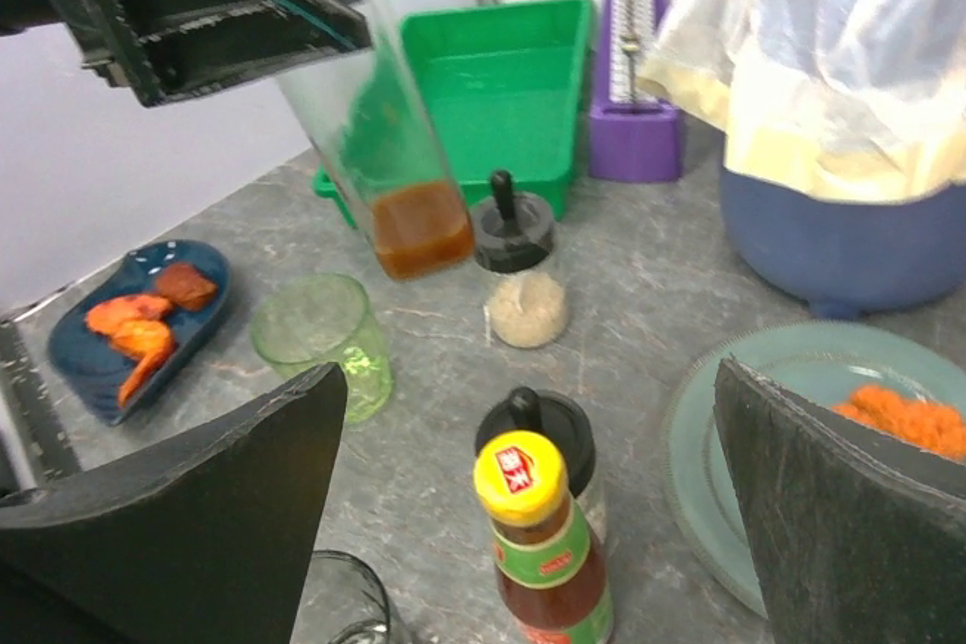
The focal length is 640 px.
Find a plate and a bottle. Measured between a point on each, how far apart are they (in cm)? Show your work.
Plate: at (95, 370), depth ≈ 54.0 cm
Bottle: at (547, 550), depth ≈ 24.6 cm
Gap in the image plane ≈ 38.1 cm
Depth gap = 54.0 - 24.6 = 29.4 cm
Distance = √(gap in the image plane² + depth gap²) = √(38.1² + 29.4²) = 48.1 cm
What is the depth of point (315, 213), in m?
0.67
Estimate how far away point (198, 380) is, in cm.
53.7
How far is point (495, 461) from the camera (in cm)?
23.3
